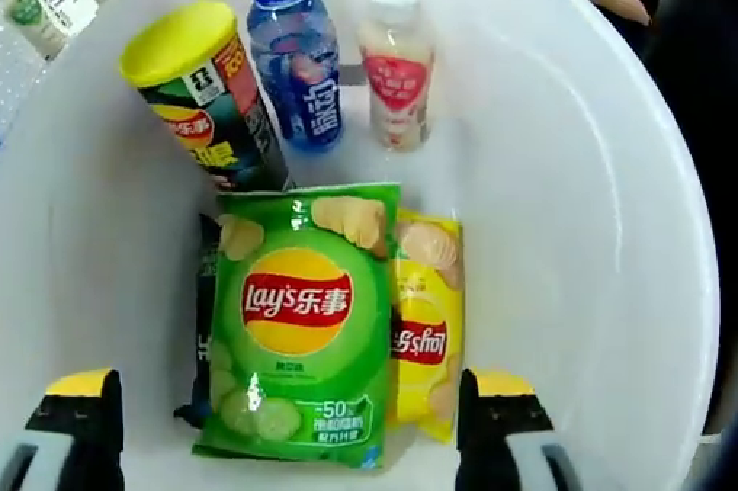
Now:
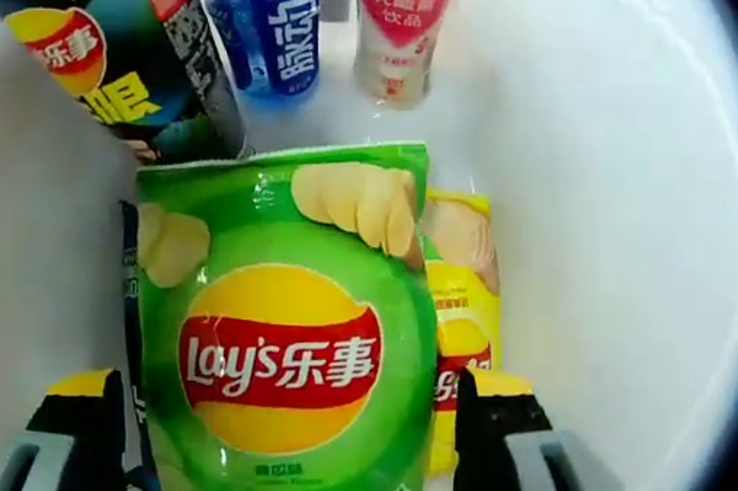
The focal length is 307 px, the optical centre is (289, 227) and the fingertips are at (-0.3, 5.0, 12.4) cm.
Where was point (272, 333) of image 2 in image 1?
[293, 283]
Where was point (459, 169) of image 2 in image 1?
[446, 200]
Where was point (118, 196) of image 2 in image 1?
[196, 210]
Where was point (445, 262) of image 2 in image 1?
[411, 260]
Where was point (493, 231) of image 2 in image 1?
[462, 246]
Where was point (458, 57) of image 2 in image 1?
[447, 113]
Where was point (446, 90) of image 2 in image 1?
[441, 137]
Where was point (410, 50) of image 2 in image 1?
[404, 113]
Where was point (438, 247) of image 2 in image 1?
[406, 251]
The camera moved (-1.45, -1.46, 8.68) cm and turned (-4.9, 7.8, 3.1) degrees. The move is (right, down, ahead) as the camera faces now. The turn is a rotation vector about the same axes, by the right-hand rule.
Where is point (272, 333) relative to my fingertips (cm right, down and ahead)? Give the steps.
Same point in image 1: (293, 283)
Lens distortion: small
With the camera's turn undone = (293, 283) rotated by (4.9, -7.8, -3.1) degrees = (254, 257)
Disparity in y = 257 - 333 = -76 px
Pixels from centre = 257 - 227 = 30 px
Depth = (focal length * move down - pixels from centre * move ahead) / disparity = (307 * (-1.46) - 30 * 8.68) / (-76) = (-448.22 - 260.4) / (-76) = -708.62 / (-76) = 9.3 cm
Right of the camera ~ -0.5 cm
Down from the camera ~ 3.4 cm
Offset = (right, down, depth) - fingertips = (-0.5, 3.4, 9.3) - (-0.3, 5.0, 12.4) = (-0.2, -1.6, -3.1) cm
Between the fingers? maybe
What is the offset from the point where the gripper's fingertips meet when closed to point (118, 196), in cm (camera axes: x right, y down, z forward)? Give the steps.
Same point in image 1: (196, 210)
Lens distortion: too large to triangulate
Depth ~ 17.1 cm
Right of the camera ~ -10.7 cm
Down from the camera ~ -2.0 cm
Offset = (right, down, depth) - fingertips = (-10.7, -2.0, 17.1) - (-0.3, 5.0, 12.4) = (-10.4, -7.0, 4.7) cm
Between the fingers? no
